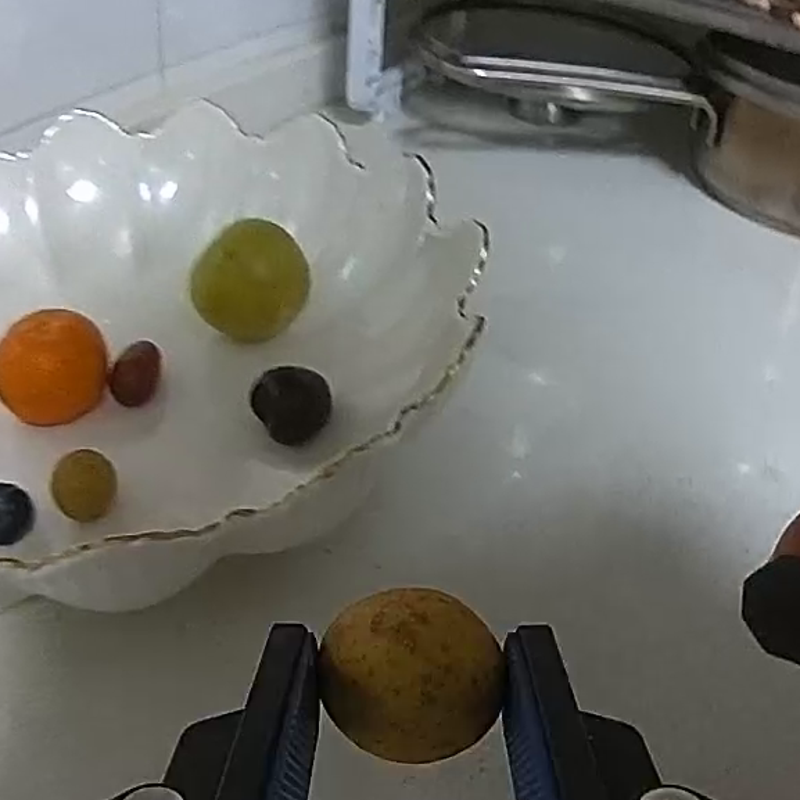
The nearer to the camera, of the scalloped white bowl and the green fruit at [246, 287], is the green fruit.
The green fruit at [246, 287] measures 4.7 cm across.
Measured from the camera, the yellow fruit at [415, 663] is 11.1 cm away.
